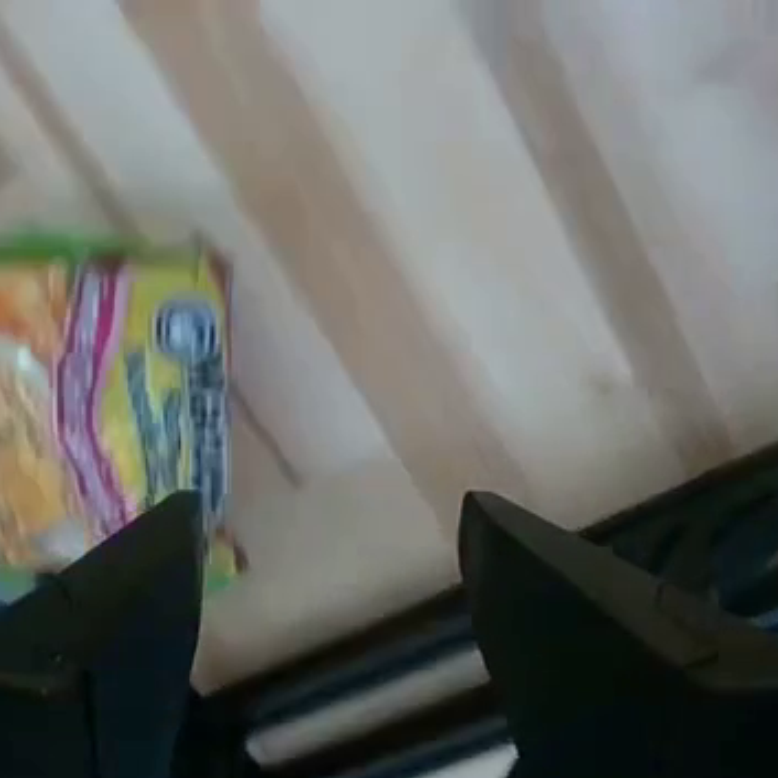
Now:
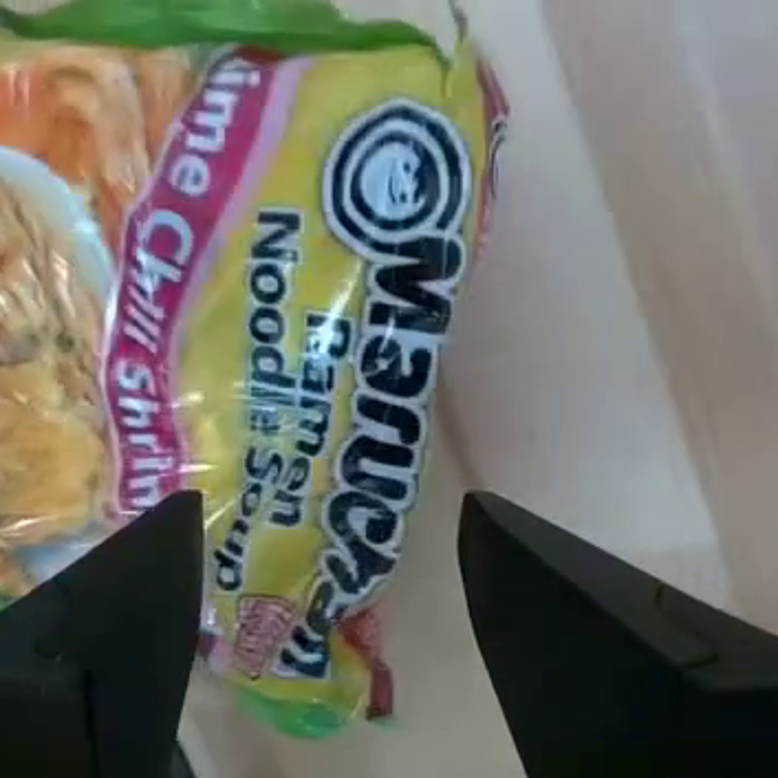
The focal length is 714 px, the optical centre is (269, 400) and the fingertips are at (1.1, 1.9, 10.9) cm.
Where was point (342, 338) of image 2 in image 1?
[178, 398]
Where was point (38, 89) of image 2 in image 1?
out of view
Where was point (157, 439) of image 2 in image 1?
[94, 466]
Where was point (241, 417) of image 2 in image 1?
[138, 446]
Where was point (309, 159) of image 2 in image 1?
[143, 320]
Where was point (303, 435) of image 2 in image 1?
[170, 447]
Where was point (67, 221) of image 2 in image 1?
[20, 364]
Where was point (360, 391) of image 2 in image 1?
[192, 421]
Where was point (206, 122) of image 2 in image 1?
[86, 306]
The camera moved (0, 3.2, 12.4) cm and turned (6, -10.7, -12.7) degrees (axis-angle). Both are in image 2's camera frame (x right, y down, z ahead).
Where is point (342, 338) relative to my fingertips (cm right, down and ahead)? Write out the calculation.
Match in image 1: (178, 398)
Lens distortion: small
Corrected for the turn = (178, 398) rotated by (-6, 10.7, 12.7) degrees = (305, 467)
Parallax in y = 467 - 338 = 129 px
Pixels from centre = 467 - 400 = 67 px
Depth = (focal length * move down - pixels from centre * move ahead) / parallax = (714 * 3.2 - 67 * 12.4) / 129 = (2284.8 - 830.8) / 129 = 1454 / 129 = 11.3 cm
Right of the camera = (x - centre x) * depth / focal length = (342 - 269) * 11.3 / 714 = 1.2 cm
Down from the camera = (y - centre y) * depth / focal length = (338 - 400) * 11.3 / 714 = -1.0 cm
From the fingertips = (right, down, depth) - fingertips = (1.2, -1.0, 11.3) - (1.1, 1.9, 10.9) = (0.1, -2.9, 0.4) cm
Is that point where the fingertips would close? no
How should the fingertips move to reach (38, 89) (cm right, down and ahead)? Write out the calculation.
Match in image 1: out of view, so can't triangulate
Depth by eye: about 11.8 cm
Right of the camera = (x - centre x) * depth / focal length = (38 - 269) * 11.8 / 714 = -3.8 cm
Down from the camera = (y - centre y) * depth / focal length = (89 - 400) * 11.8 / 714 = -5.1 cm
From the fingertips = (right, down, depth) - fingertips = (-3.8, -5.1, 11.8) - (1.1, 1.9, 10.9) = (-4.9, -7.0, 0.9) cm
Is that point where the fingertips would close? no
